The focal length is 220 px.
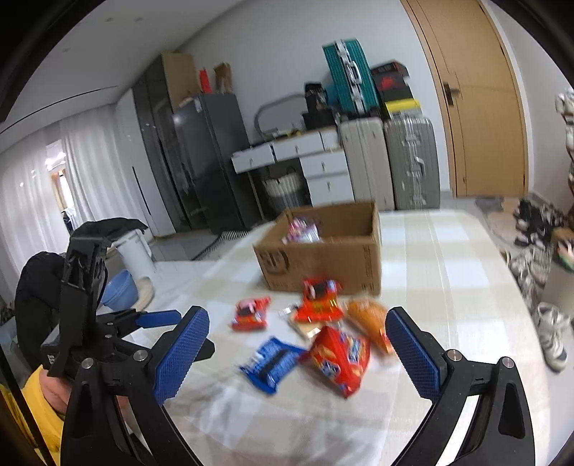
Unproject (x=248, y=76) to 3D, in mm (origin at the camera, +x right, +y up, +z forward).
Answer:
(-547, 1971, 1919)

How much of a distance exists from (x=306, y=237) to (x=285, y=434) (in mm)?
318

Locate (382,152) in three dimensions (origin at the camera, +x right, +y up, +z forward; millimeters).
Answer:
(654, 725, 1463)

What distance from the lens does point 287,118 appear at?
2.035 m

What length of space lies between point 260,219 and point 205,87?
1.803 metres

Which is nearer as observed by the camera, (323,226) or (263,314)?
(263,314)

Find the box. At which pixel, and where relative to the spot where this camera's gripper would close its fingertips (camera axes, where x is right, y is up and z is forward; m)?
(323, 251), offset (0.042, 0.031, 0.218)

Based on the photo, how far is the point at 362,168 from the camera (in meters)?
1.597

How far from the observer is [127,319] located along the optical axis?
178 mm

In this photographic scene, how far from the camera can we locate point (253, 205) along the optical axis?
237.9 centimetres

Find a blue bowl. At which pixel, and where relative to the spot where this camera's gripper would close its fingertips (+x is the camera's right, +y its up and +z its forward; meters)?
(120,296), offset (-0.655, -0.143, 0.483)

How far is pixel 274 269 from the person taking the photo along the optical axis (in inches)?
16.19

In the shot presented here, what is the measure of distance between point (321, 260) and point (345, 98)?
1.648 meters

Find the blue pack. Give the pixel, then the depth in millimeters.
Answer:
(269, 364), 258 millimeters

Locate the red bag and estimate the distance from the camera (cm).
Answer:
(339, 358), 21.8 cm

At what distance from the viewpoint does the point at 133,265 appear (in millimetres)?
901

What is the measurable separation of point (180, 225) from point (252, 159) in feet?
5.826

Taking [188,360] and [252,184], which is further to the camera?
[252,184]

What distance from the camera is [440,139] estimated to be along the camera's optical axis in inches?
64.22

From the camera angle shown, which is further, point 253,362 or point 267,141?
point 267,141

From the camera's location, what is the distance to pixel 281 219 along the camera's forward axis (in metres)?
0.494
